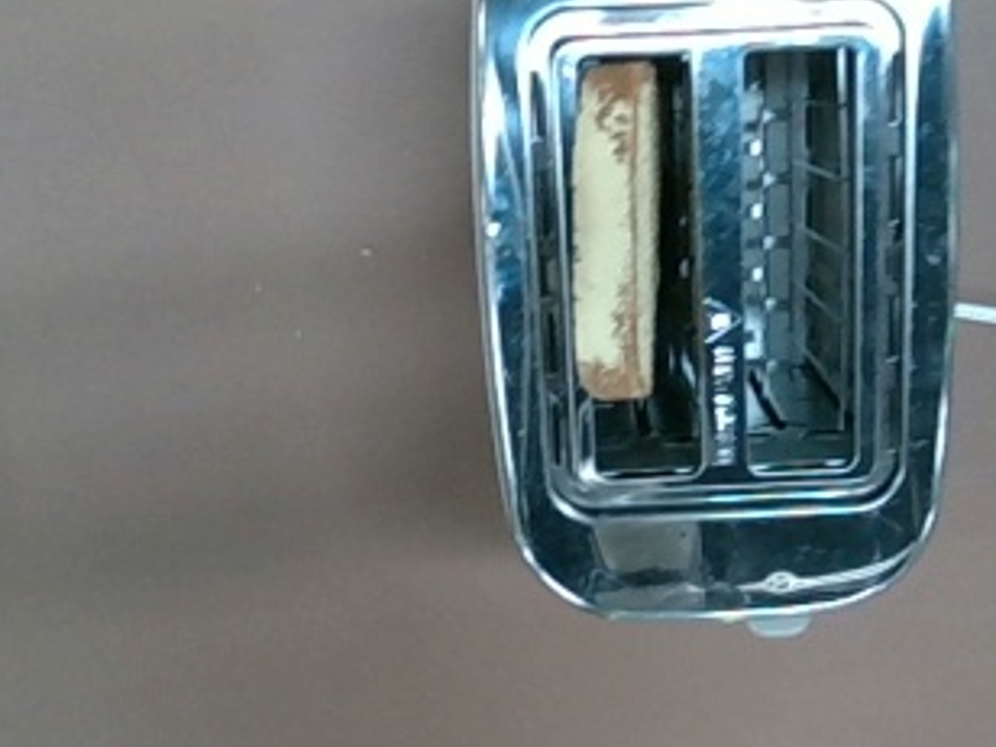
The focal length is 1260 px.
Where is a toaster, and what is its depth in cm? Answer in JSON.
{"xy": [709, 37], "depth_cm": 38.4}
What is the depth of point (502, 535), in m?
0.613
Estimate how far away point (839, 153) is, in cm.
42.5
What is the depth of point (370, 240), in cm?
57.8
